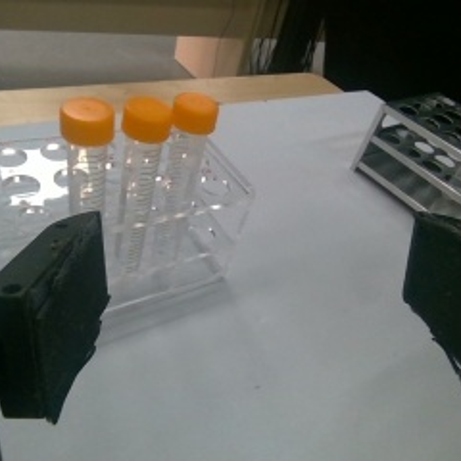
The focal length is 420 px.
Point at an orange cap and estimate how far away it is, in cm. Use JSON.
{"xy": [87, 112], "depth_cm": 15.9}
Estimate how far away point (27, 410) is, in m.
0.070
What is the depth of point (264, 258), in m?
0.300
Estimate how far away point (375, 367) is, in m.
0.250
